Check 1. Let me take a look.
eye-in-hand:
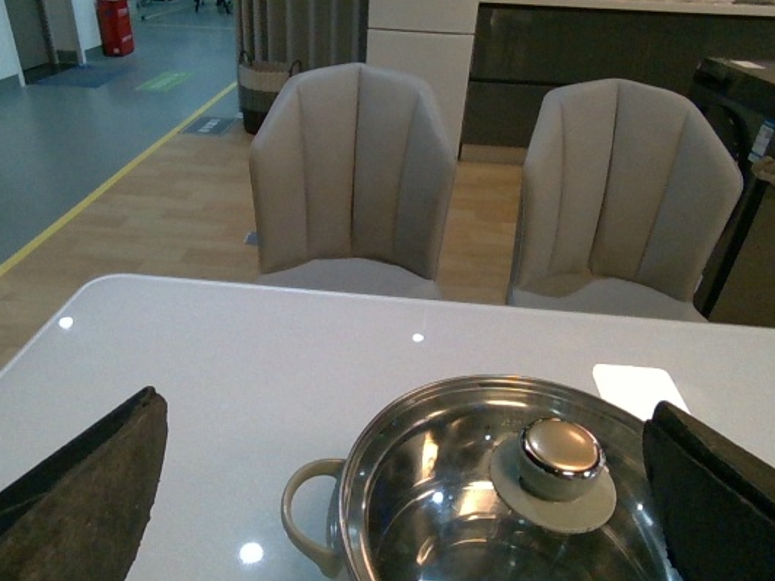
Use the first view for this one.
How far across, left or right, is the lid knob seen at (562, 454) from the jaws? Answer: 104 mm right
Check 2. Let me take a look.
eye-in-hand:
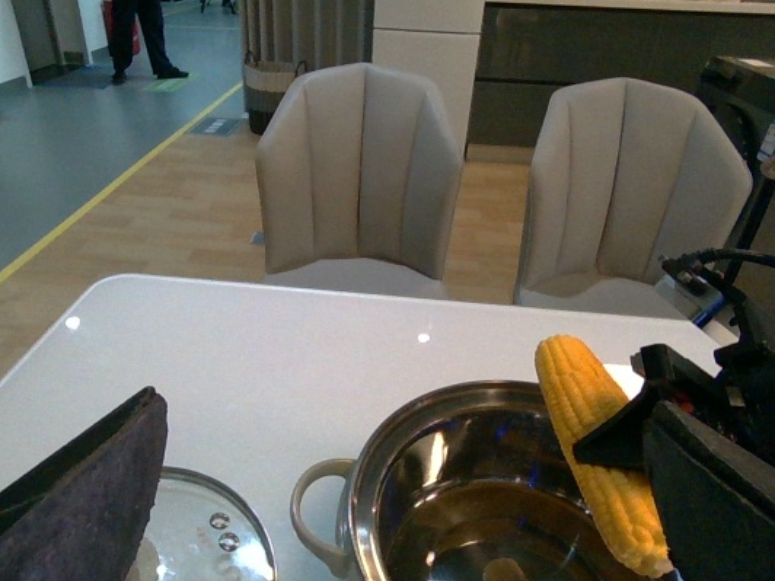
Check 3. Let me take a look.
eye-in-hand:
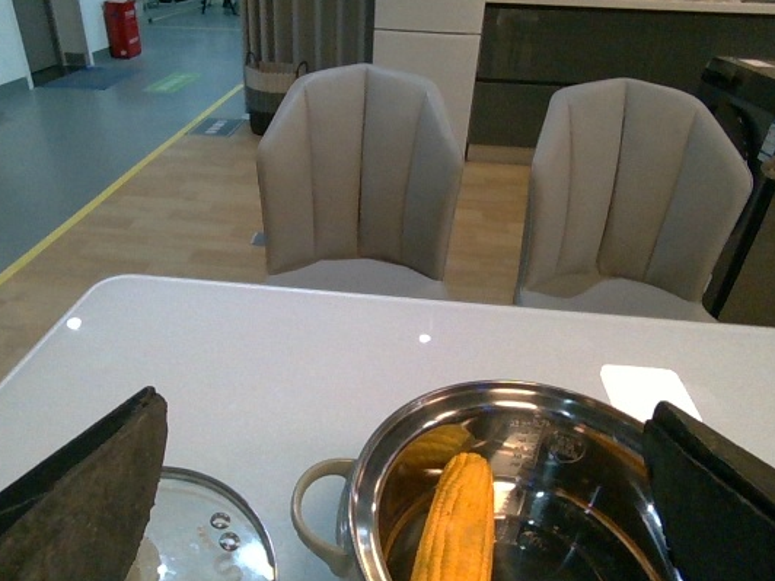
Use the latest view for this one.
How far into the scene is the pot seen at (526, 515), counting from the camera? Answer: 439 mm
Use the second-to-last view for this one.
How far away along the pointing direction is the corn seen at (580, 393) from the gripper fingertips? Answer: 178 mm
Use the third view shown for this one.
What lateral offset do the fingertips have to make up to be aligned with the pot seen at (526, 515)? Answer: 126 mm right
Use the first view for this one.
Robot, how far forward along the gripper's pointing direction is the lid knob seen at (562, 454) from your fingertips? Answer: 145 mm
